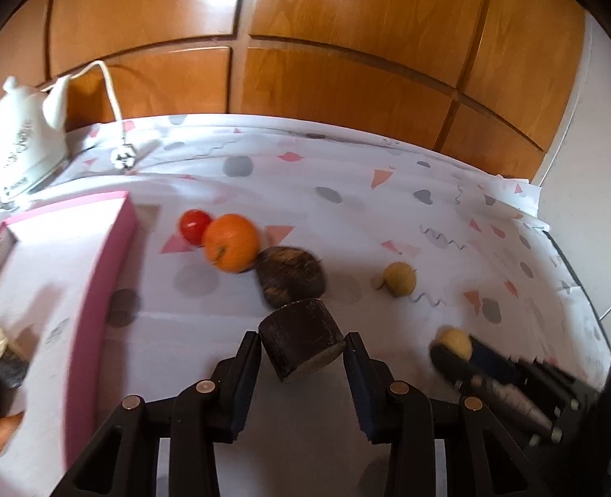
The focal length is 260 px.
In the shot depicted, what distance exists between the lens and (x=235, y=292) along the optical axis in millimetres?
162

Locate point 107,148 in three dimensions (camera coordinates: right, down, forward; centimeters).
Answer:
(-31.5, -17.1, 29.5)

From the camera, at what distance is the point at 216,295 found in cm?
15.7

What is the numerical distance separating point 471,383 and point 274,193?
23.1 cm

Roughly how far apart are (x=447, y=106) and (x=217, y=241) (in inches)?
18.73

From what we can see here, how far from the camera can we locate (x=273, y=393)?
0.119 m

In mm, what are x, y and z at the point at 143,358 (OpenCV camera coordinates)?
(-92, 60, 113)

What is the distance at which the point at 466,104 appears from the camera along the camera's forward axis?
36.9 cm

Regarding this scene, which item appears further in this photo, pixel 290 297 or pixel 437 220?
pixel 437 220

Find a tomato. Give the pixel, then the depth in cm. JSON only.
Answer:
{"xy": [194, 225], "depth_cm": 17.0}

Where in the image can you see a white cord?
[110,89]

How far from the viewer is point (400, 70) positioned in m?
0.333

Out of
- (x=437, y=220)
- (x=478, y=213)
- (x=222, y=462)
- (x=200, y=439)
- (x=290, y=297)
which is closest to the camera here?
(x=200, y=439)

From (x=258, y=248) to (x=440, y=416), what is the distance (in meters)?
0.142

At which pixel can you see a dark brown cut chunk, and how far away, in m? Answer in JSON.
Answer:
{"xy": [301, 337], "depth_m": 0.101}

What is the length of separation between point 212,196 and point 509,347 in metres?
0.319

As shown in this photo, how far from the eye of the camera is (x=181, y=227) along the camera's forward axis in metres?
0.170

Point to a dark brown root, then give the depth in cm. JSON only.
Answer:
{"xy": [293, 275], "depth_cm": 15.4}

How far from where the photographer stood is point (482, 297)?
207 mm

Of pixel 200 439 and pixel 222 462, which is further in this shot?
pixel 222 462

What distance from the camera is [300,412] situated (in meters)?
0.114
